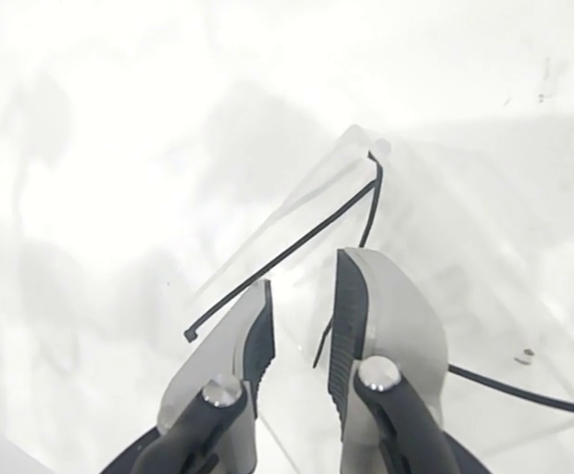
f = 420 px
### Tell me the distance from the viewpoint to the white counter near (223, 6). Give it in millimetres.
179 millimetres.

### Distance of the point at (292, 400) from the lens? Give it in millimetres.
187 millimetres.

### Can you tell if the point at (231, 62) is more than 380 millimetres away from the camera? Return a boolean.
False

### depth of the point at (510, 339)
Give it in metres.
0.135 metres.

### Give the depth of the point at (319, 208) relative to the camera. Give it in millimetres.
167 millimetres.

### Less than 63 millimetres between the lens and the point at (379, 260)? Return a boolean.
False

